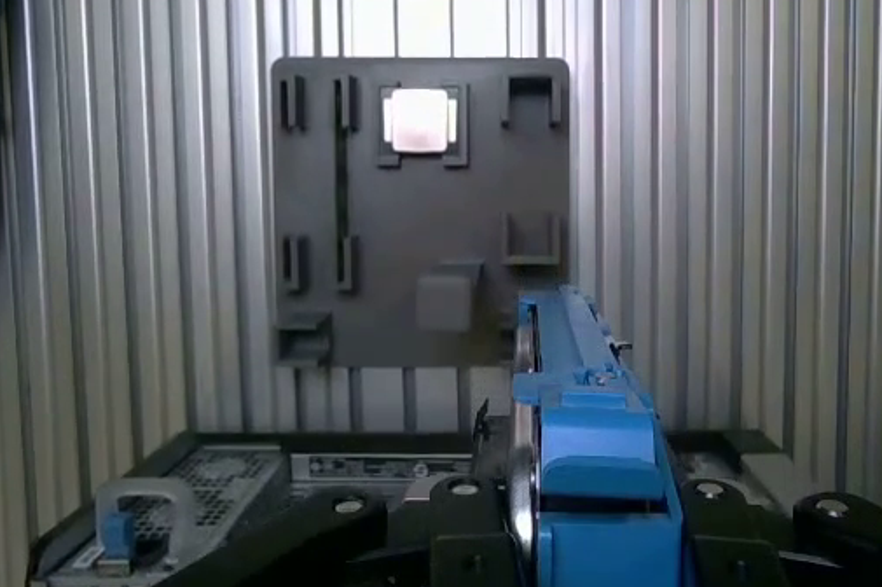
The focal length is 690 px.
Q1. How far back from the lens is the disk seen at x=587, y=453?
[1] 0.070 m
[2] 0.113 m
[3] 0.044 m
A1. 2

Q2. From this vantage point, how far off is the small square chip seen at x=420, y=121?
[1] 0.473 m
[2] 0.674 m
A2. 1

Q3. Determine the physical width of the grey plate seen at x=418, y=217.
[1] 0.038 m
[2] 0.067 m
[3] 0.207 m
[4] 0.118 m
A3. 3

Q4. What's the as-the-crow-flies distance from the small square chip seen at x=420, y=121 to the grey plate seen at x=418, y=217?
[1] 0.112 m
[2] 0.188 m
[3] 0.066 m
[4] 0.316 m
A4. 3

